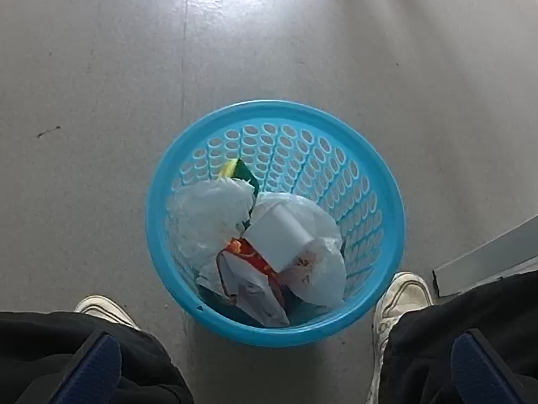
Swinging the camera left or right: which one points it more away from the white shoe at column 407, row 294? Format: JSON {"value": "left"}
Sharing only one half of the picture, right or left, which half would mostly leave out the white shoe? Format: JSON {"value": "left"}
